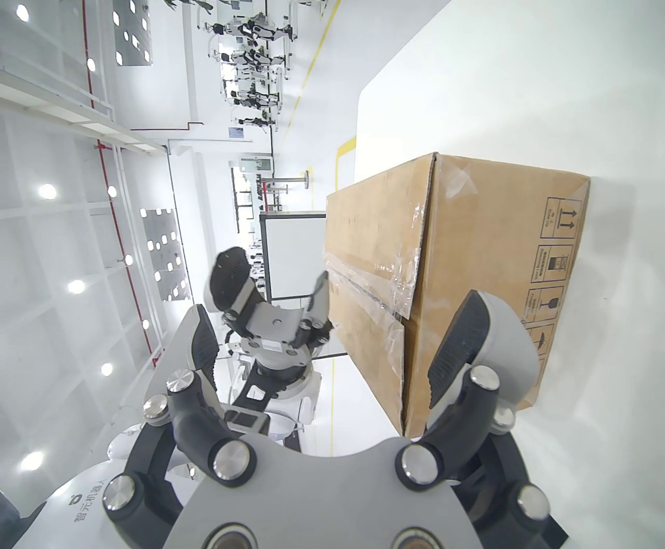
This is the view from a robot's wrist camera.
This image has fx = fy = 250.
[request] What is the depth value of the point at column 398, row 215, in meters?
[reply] approximately 0.222 m
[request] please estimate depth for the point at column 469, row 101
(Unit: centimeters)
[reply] approximately 33.3 cm
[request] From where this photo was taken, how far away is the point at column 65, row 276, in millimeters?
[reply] approximately 3778 mm
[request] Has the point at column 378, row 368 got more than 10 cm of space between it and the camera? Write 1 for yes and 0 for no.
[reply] 1
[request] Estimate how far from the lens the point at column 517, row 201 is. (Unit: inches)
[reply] approximately 7.9 in
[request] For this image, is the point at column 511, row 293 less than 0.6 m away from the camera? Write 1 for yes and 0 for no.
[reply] 1
